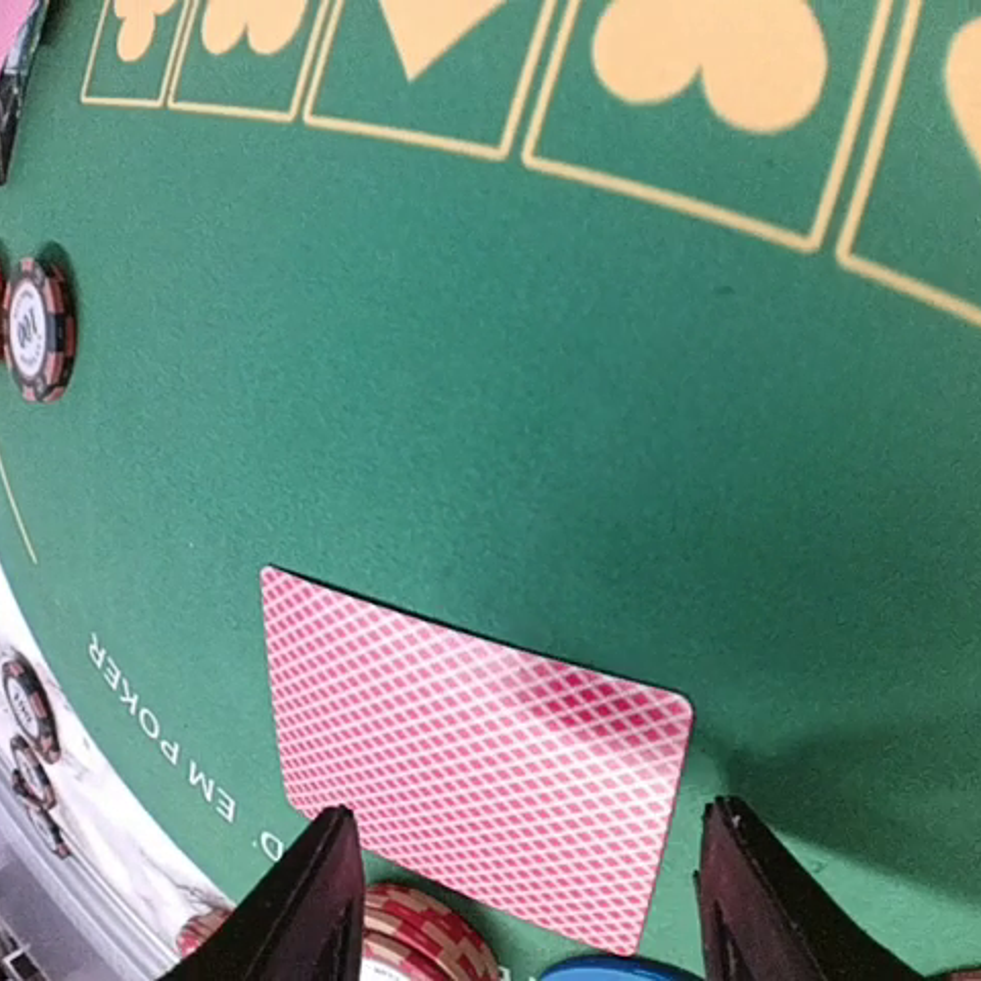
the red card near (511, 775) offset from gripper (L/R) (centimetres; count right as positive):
-0.3
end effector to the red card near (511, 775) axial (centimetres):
2.1
